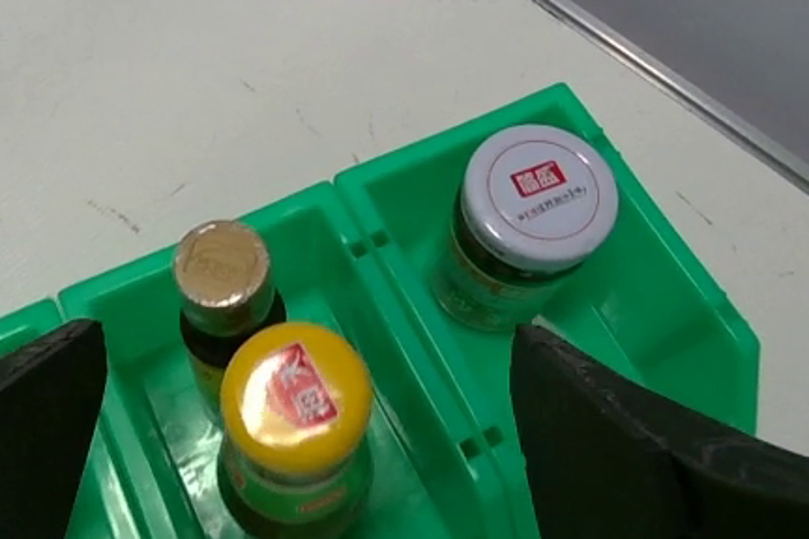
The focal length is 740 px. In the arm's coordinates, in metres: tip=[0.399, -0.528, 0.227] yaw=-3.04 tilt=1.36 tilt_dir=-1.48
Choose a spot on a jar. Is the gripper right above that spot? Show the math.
Jar: pixel (296, 395)
Spot straight below the gripper: (302, 360)
Offset right in the picture ≈ -0.001 m
Offset up in the picture ≈ -0.008 m
Picture right, in the arm's axes = (cos(yaw), sin(yaw)) = (cos(-3.04), sin(-3.04)) = (-0.995, -0.101)
Picture up, in the arm's axes = (-sin(yaw), cos(yaw)) = (0.101, -0.995)
Move = offset right * picture right + offset up * picture up = -0.001 * (-0.995, -0.101) + (-0.008) * (0.101, -0.995) = (0.000, 0.008) m
Goal = tip + move = (0.399, -0.528) + (0.000, 0.008) = (0.399, -0.520) m
Length of the move = sqrt(0.000^2 + 0.008^2) = 0.008 m
Lined up (within 0.02 m)? 0.008 < 0.02, so yes
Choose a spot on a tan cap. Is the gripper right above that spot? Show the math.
Tan cap: pixel (221, 257)
Spot straight below the gripper: (302, 360)
Offset right in the picture ≈ -0.024 m
Offset up in the picture ≈ 0.043 m
Picture right, in the arm's axes = (cos(yaw), sin(yaw)) = (cos(-3.04), sin(-3.04)) = (-0.995, -0.101)
Picture up, in the arm's axes = (-sin(yaw), cos(yaw)) = (0.101, -0.995)
Move = offset right * picture right + offset up * picture up = -0.024 * (-0.995, -0.101) + 0.043 * (0.101, -0.995) = (0.028, -0.040) m
Goal = tip + move = (0.399, -0.528) + (0.028, -0.040) = (0.427, -0.568) m
Length of the move = sqrt(0.028^2 + (-0.040)^2) = 0.049 m
Lined up (within 0.02 m)? 0.049 >= 0.02, so no
